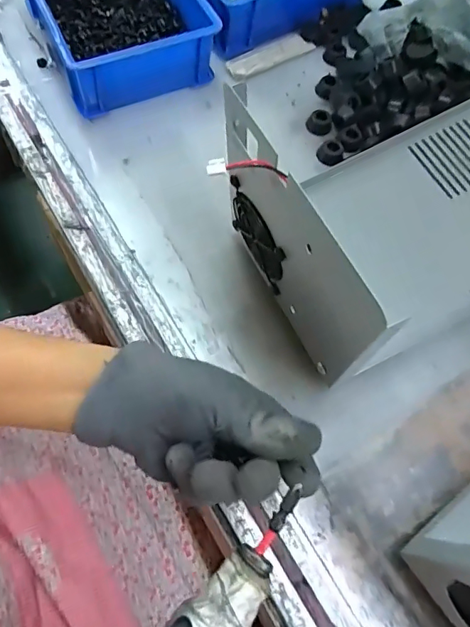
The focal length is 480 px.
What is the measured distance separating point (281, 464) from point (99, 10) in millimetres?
468

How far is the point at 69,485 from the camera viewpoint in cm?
40.0

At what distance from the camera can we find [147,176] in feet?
1.405

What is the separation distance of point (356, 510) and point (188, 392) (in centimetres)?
15.5

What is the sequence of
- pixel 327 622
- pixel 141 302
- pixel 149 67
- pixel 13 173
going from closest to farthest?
pixel 327 622 → pixel 141 302 → pixel 149 67 → pixel 13 173

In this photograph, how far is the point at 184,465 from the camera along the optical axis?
0.883 feet

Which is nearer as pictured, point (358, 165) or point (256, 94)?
point (358, 165)

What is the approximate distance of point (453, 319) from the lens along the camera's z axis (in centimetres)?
36.8

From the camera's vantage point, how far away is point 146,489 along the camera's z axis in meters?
0.424

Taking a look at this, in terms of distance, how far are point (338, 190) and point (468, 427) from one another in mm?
203

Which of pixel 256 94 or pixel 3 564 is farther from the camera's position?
pixel 256 94

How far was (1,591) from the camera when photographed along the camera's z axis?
321 mm

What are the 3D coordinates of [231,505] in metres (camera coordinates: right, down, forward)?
(-0.004, 0.127, 0.331)

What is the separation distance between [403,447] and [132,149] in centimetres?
33.8

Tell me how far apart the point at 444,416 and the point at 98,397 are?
0.824ft

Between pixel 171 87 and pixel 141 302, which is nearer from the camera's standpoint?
pixel 141 302

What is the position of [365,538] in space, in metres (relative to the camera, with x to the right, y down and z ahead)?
(0.085, 0.148, 0.336)

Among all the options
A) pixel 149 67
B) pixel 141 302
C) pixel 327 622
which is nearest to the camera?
pixel 327 622

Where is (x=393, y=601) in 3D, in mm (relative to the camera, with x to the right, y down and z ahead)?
(99, 181, 327)

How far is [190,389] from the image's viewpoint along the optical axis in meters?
0.274

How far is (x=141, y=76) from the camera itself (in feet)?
1.406

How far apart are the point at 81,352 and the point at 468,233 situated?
30.8 cm

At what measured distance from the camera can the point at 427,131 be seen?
1.369 feet
